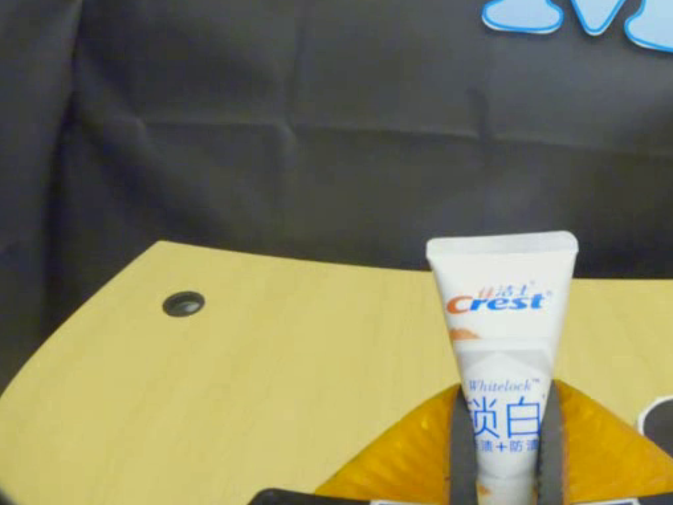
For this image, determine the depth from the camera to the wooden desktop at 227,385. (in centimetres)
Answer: 41.8 centimetres.
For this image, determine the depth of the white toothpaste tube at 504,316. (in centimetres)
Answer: 10.5 centimetres.
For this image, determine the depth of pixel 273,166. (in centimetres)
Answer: 76.5 centimetres.
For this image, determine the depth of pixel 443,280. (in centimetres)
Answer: 11.2 centimetres.
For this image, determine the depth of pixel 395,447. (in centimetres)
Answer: 10.7 centimetres.
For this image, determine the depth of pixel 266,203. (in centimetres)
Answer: 79.7 centimetres.
